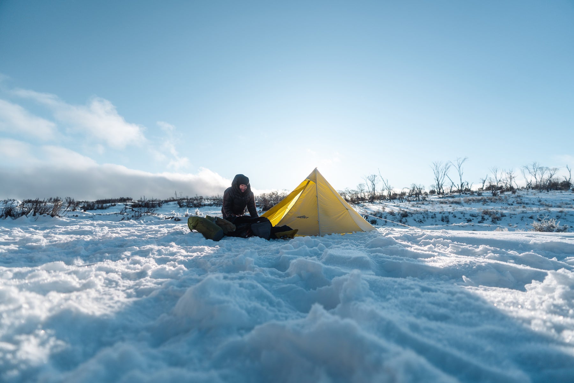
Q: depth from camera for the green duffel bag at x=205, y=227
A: 4.23 m
